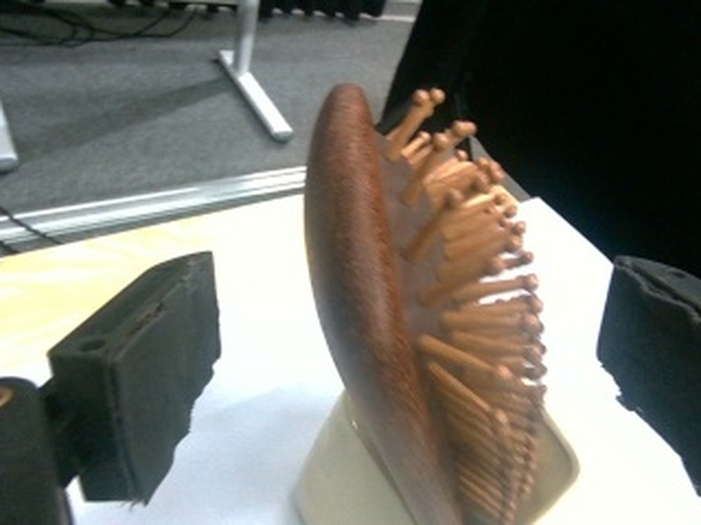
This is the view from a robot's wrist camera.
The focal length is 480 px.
What distance separates the spot at pixel (165, 405) from the camera?
Approx. 7.6 cm

Estimate the distance between the camera and the spot at pixel (458, 62).
Approx. 130.3 cm

what's the gap in depth from the spot at pixel (55, 397) to the spot at pixel (631, 62)
Approx. 92.2 cm

How far is the spot at pixel (274, 47) from me, looking through this camera?
Approx. 193.6 cm

